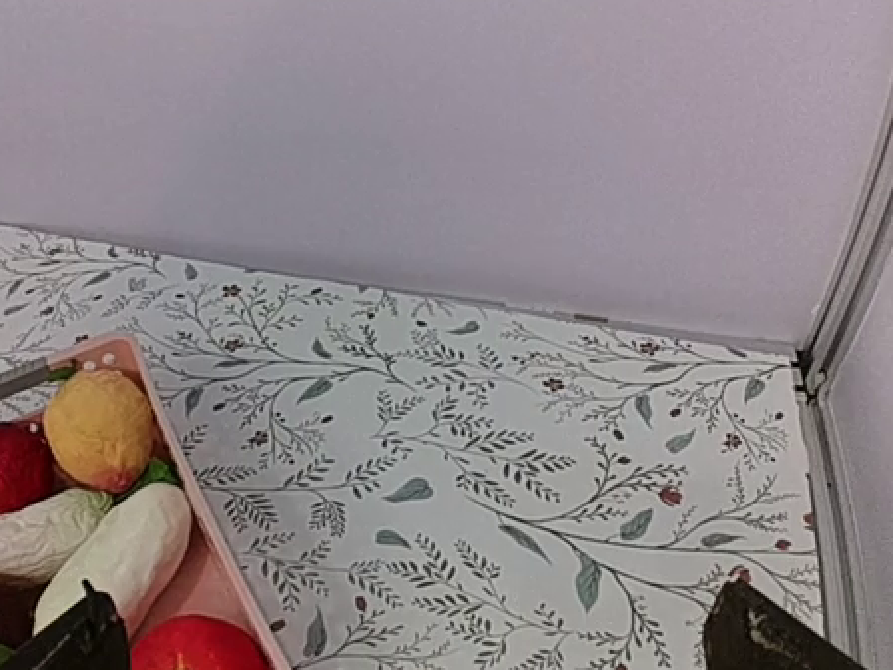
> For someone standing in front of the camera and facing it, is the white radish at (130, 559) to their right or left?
right
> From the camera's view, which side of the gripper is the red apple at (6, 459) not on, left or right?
right
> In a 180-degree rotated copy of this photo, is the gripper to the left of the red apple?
yes
